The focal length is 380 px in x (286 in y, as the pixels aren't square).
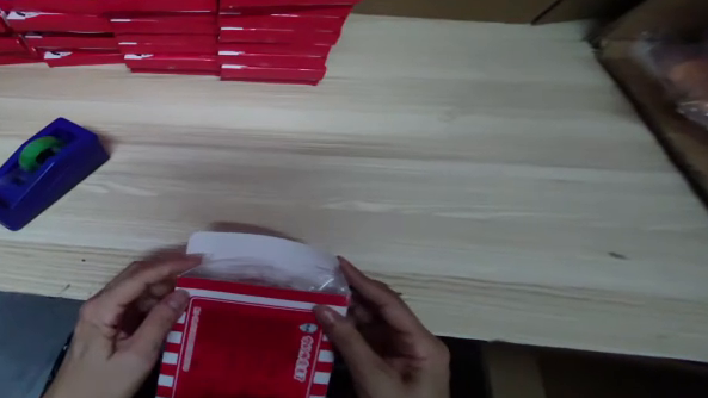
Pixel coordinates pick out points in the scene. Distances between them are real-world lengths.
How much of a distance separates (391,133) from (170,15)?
321 mm

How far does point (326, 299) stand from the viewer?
0.322 m

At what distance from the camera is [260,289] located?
0.997 feet

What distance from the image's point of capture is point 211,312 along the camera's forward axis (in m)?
0.293

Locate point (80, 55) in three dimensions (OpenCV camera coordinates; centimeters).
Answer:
(-34.6, -25.8, 40.0)

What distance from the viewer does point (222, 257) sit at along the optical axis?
0.301 m

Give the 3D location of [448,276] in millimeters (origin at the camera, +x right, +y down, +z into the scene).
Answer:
(75, 92, 439)

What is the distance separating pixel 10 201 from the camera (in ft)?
0.903

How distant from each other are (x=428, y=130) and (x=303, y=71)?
179 mm

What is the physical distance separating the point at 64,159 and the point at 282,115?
277 mm

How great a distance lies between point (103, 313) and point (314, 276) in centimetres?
16.3

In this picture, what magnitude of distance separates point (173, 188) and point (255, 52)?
0.771 ft

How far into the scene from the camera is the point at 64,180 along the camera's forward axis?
1.046 feet

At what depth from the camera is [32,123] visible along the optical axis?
36.4 centimetres

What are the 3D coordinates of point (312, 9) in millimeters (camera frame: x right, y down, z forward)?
(-30, -247, 367)

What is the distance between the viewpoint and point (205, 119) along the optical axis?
445mm

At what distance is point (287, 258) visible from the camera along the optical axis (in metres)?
0.325
